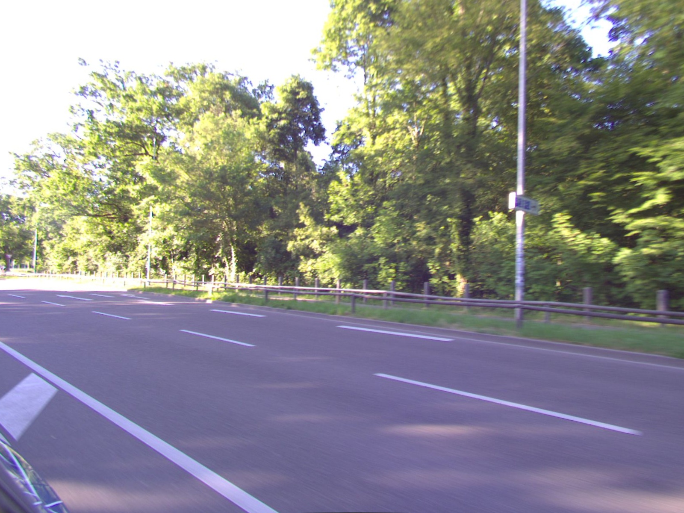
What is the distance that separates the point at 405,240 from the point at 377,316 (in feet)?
34.9

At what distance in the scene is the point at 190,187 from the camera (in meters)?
26.5

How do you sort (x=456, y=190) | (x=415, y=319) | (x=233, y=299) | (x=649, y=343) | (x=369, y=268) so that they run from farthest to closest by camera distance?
(x=369, y=268)
(x=233, y=299)
(x=456, y=190)
(x=415, y=319)
(x=649, y=343)

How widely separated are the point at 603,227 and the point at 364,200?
11.8 metres

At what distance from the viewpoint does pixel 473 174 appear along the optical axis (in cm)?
1394

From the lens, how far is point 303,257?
25.1 meters

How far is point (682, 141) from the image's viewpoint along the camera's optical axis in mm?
9834

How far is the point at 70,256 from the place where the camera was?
55614 millimetres

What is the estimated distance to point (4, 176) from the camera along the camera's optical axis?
58.2m

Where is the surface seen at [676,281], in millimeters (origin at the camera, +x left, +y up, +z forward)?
(-8585, -632, 10629)

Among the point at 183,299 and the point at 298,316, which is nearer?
the point at 298,316

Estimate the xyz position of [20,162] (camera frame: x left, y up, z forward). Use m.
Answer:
(40.16, 11.44, 54.79)

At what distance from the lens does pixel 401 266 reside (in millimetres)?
19380

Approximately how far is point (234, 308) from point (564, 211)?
11.7m

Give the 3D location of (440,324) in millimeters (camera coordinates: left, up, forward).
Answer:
(-2188, -1472, 9432)

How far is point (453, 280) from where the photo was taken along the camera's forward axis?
57.7ft

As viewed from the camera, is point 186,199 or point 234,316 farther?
point 186,199

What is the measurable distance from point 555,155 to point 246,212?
18.0m

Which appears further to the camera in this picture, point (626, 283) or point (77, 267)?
point (77, 267)

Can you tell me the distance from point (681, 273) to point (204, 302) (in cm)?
1657

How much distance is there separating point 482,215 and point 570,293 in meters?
3.88

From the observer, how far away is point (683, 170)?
32.7 feet

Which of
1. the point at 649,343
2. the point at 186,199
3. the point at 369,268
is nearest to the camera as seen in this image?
the point at 649,343
